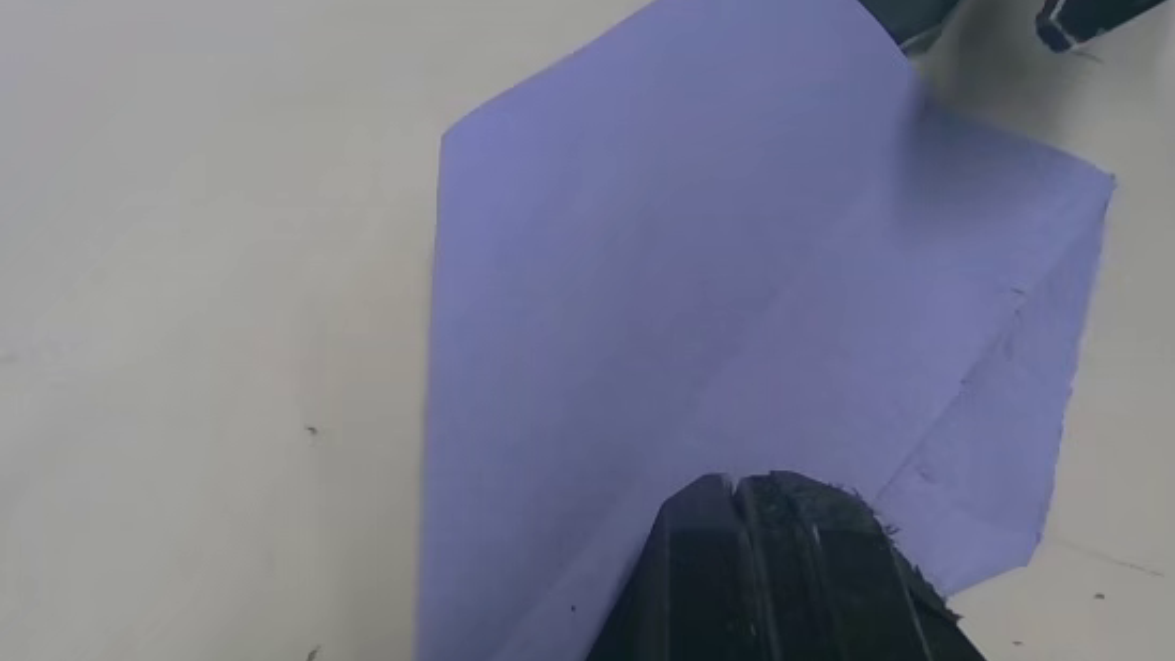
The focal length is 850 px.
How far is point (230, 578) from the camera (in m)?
0.091
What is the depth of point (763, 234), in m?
0.112
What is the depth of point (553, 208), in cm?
10.6
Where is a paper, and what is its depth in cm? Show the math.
Location: (730, 253)
Edge pixels: (429, 429), (1050, 465)
Size in the image = sqrt((1050 - 429)^2 + (465 - 429)^2) = 622 px
Real size ≈ 7.5 cm
Depth = focal length * real size / size in the image = 850 * 7.5 / 622 = 10.2 cm
